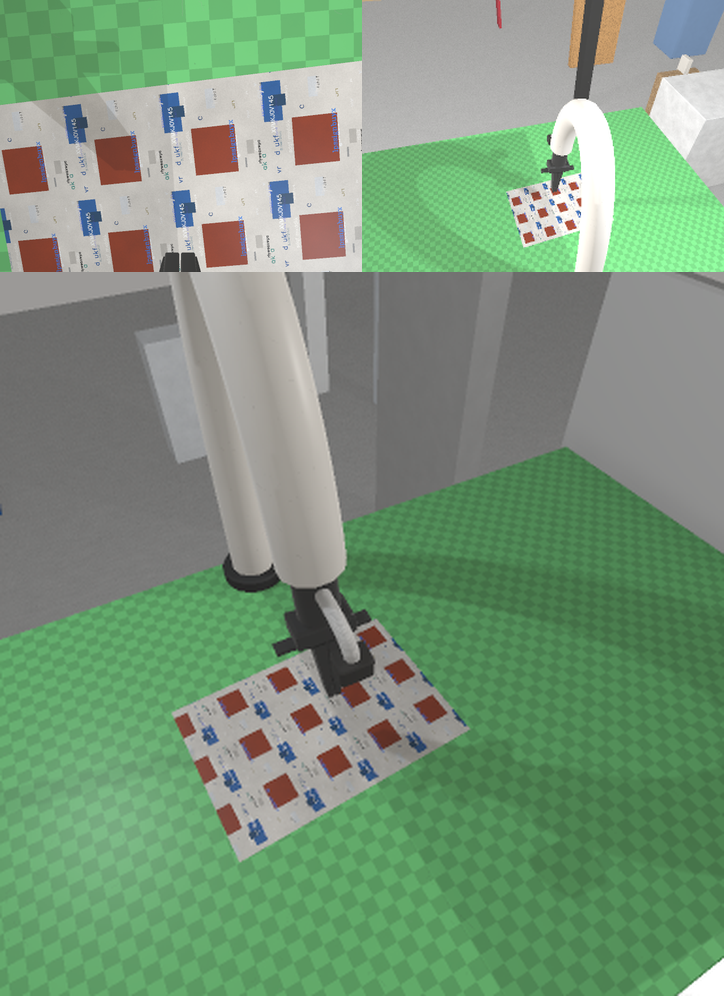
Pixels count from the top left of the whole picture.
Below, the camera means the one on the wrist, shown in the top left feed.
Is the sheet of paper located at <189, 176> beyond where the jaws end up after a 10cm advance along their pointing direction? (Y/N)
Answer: N
